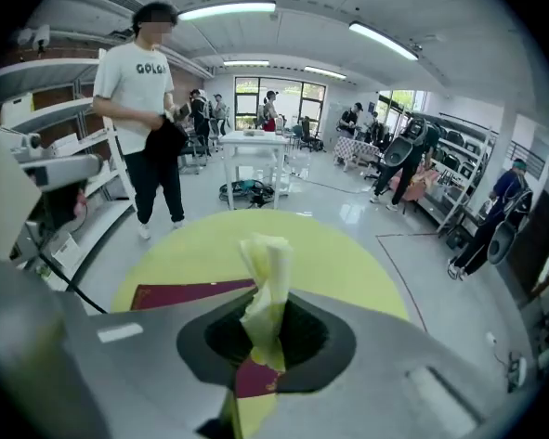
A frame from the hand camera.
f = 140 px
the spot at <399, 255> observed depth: 120.7 cm.
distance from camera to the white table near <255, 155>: 141.2 cm.
